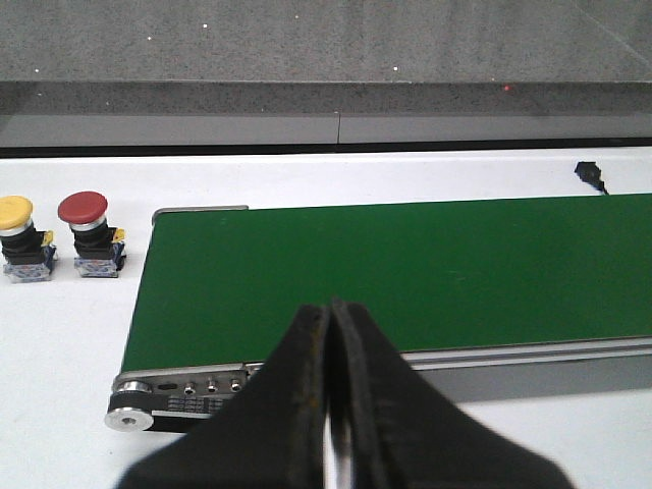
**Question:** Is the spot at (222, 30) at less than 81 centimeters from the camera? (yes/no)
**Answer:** Yes

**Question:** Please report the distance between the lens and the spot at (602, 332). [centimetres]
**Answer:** 34.3 centimeters

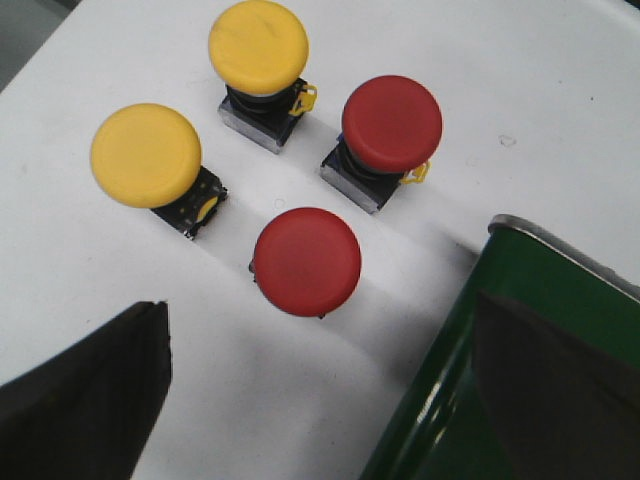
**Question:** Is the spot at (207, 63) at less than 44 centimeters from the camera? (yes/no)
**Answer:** Yes

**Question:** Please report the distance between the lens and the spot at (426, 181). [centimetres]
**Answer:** 25.9 centimeters

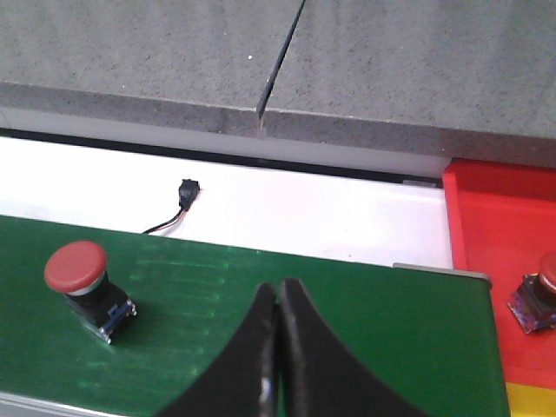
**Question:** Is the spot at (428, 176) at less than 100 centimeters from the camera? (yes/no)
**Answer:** Yes

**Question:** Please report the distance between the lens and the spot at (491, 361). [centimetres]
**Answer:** 30.0 centimeters

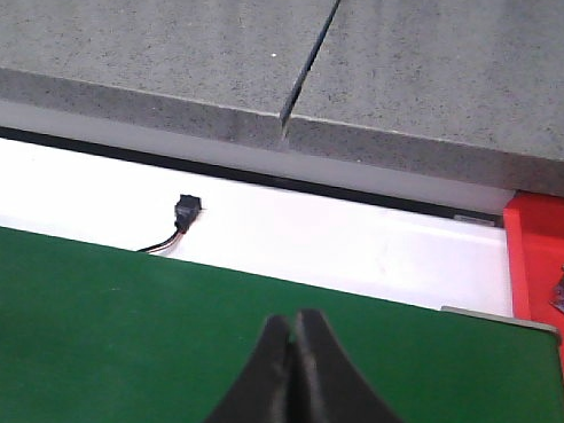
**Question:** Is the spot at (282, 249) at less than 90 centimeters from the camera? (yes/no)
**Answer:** Yes

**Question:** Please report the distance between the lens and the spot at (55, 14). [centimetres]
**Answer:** 63.5 centimeters

